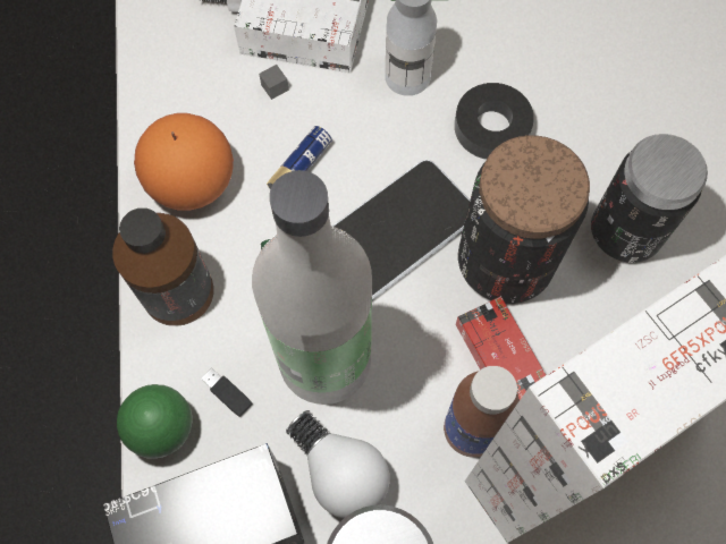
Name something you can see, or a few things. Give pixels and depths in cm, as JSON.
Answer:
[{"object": "bottle", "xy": [314, 294], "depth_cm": 51.9}, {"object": "block", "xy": [273, 82], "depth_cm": 80.8}, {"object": "plug", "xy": [227, 392], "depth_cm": 71.4}, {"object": "box", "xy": [668, 366], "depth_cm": 41.9}]

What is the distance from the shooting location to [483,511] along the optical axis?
2.250 ft

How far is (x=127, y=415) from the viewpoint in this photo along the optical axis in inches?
26.05

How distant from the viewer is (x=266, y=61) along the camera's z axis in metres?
0.839

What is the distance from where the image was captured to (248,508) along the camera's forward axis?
0.618 m

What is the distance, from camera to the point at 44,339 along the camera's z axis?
1467 millimetres

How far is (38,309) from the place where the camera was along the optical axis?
148.6 centimetres

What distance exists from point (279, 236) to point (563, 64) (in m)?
0.464

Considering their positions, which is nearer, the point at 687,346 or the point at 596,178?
the point at 687,346

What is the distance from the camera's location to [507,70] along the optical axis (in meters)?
0.834

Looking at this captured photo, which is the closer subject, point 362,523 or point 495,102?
point 362,523

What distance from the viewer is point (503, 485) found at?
58.0cm

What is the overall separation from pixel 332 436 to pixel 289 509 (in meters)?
0.069

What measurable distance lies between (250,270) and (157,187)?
0.343 feet

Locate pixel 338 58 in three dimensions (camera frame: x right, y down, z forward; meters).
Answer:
(-0.022, -0.197, 0.815)

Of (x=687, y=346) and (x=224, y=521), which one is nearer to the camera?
(x=687, y=346)

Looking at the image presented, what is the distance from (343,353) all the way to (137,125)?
0.347m

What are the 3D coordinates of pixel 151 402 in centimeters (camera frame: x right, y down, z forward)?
(-15.8, 9.8, 66.2)
